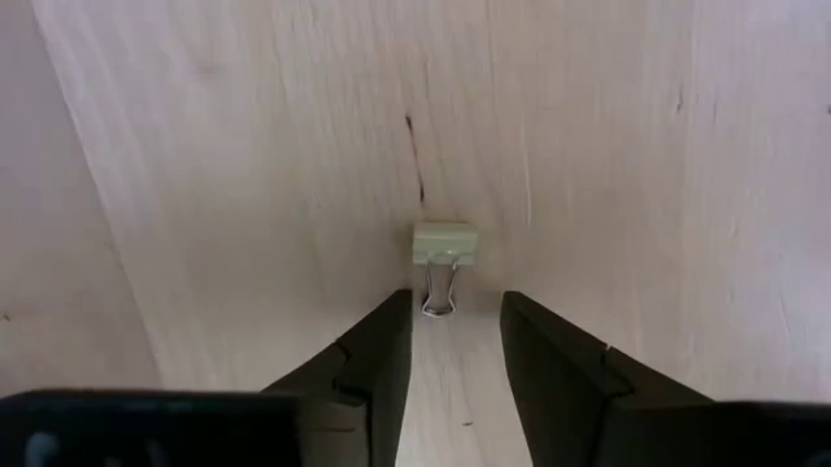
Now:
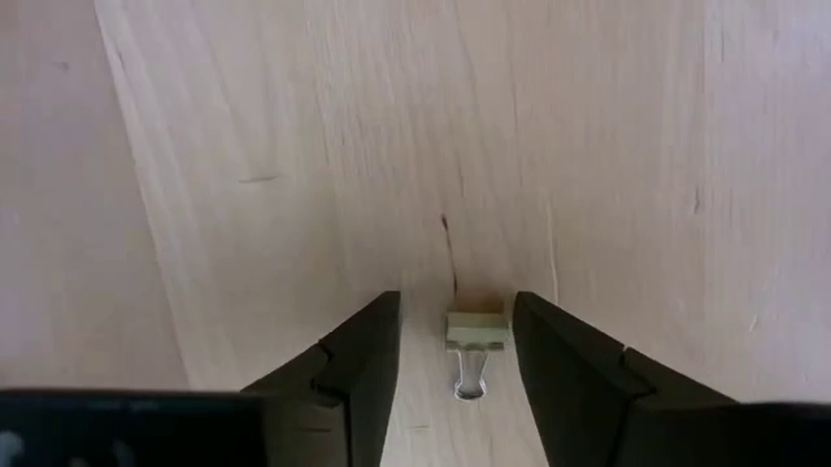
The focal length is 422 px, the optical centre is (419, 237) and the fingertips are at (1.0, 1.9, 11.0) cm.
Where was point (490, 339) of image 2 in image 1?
[459, 250]
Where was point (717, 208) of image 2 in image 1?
[701, 107]
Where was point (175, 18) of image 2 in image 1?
out of view
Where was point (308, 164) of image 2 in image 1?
[255, 55]
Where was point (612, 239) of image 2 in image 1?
[590, 145]
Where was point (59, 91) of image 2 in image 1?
out of view
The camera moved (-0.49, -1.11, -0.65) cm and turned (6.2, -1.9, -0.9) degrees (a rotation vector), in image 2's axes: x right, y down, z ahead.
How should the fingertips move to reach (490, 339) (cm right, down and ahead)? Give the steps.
In image 1: (459, 250)
Lens distortion: small
Without the rotation = (459, 250) rotated by (-6.2, 1.9, 0.9) degrees = (473, 297)
Parallax in y = 297 - 339 = -42 px
Pixels from centre = 297 - 237 = 60 px
Depth = (focal length * move down - pixels from centre * move ahead) / parallax = (422 * (-1.11) - 60 * (-0.65)) / (-42) = (-468.42 - (-39)) / (-42) = -429.42 / (-42) = 10.2 cm
Right of the camera = (x - centre x) * depth / focal length = (490 - 419) * 10.2 / 422 = 1.7 cm
Down from the camera = (y - centre y) * depth / focal length = (339 - 237) * 10.2 / 422 = 2.5 cm
From the fingertips = (right, down, depth) - fingertips = (1.7, 2.5, 10.2) - (1.0, 1.9, 11.0) = (0.7, 0.6, -0.8) cm
Between the fingers? yes
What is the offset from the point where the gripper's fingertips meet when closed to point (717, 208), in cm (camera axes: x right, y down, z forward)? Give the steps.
In image 1: (701, 107)
Lens distortion: small
Without the rotation = (701, 107) rotated by (-6.2, 1.9, 0.9) degrees = (715, 158)
Parallax in y = 158 - 208 = -50 px
Pixels from centre = 158 - 237 = -79 px
Depth = (focal length * move down - pixels from centre * move ahead) / parallax = (422 * (-1.11) - (-79) * (-0.65)) / (-50) = (-468.42 - 51.35) / (-50) = -519.77 / (-50) = 10.4 cm
Right of the camera = (x - centre x) * depth / focal length = (717 - 419) * 10.4 / 422 = 7.3 cm
Down from the camera = (y - centre y) * depth / focal length = (208 - 237) * 10.4 / 422 = -0.7 cm
From the fingertips = (right, down, depth) - fingertips = (7.3, -0.7, 10.4) - (1.0, 1.9, 11.0) = (6.3, -2.6, -0.6) cm
Between the fingers? no
